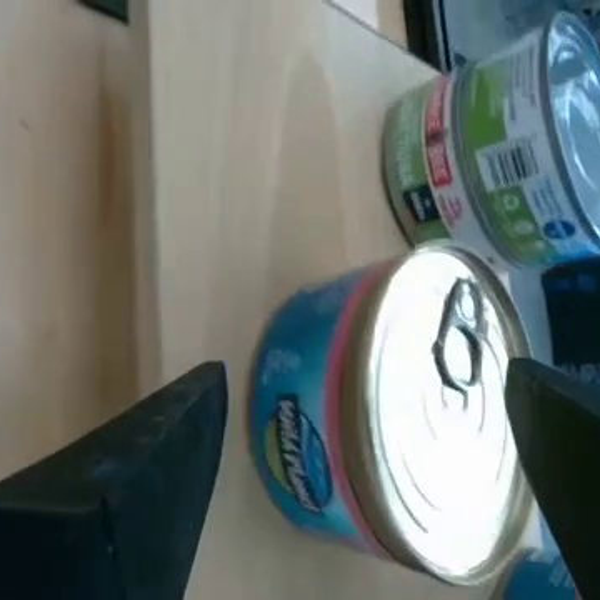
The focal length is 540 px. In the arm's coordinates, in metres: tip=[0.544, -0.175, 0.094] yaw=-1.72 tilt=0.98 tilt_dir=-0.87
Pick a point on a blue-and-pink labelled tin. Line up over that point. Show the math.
Blue-and-pink labelled tin: at (392, 409)
Where the gripper would land: (140, 419)
Offset right in the image ≈ 0.015 m
Offset up in the image ≈ -0.002 m
Image right, in the arm's axes = (cos(yaw), sin(yaw)) = (cos(-1.72), sin(-1.72)) = (-0.149, -0.989)
Image up, in the arm's axes = (-sin(yaw), cos(yaw)) = (0.989, -0.149)
Move = offset right × image right + offset up × image up = 0.015 × (-0.149, -0.989) + (-0.002) × (0.989, -0.149) = (-0.004, -0.015) m
Target = tip + move = (0.544, -0.175) + (-0.004, -0.015) = (0.540, -0.190) m
Length of the move = √((-0.004)² + (-0.015)²) = 0.016 m
Lined up before moving (within 0.02 m)? 0.016 < 0.02, so yes
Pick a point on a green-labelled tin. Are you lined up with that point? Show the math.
Green-labelled tin: at (507, 142)
Where the gripper would land: (140, 419)
Offset right in the image ≈ 0.062 m
Offset up in the image ≈ 0.083 m
Image right, in the arm's axes = (cos(yaw), sin(yaw)) = (cos(-1.72), sin(-1.72)) = (-0.149, -0.989)
Image up, in the arm's axes = (-sin(yaw), cos(yaw)) = (0.989, -0.149)
Move = offset right × image right + offset up × image up = 0.062 × (-0.149, -0.989) + 0.083 × (0.989, -0.149) = (0.073, -0.074) m
Target = tip + move = (0.544, -0.175) + (0.073, -0.074) = (0.617, -0.249) m
Length of the move = √(0.073² + (-0.074)²) = 0.104 m
Lined up (within 0.02 m)? 0.104 ≥ 0.02, so no
